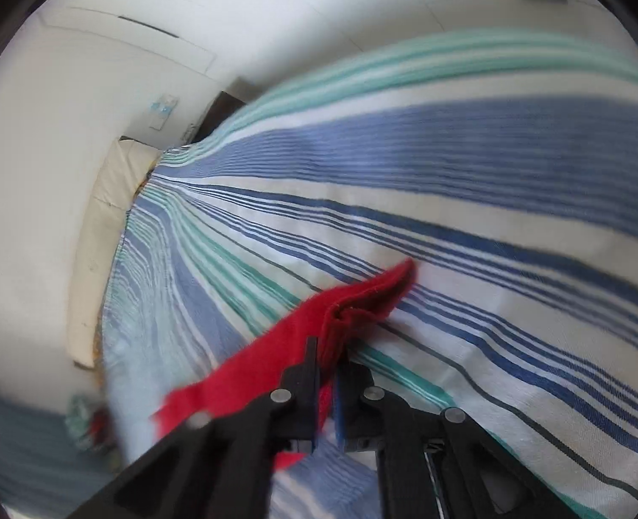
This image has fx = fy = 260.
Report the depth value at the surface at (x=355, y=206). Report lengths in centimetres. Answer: That's 17.0 cm.
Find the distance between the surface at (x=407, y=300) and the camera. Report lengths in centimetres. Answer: Maybe 12.6 cm.
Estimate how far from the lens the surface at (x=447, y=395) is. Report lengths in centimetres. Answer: 9.7 cm, roughly.
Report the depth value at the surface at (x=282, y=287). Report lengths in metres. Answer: Estimated at 0.213 m.
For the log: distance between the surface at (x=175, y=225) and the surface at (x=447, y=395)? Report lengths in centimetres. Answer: Around 72.4 cm.
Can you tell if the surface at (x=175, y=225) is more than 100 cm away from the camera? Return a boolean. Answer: False
